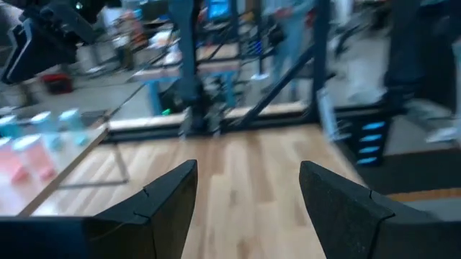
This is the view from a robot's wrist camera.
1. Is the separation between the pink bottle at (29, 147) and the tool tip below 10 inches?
no
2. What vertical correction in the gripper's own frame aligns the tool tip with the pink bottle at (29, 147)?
down: 3.8 inches
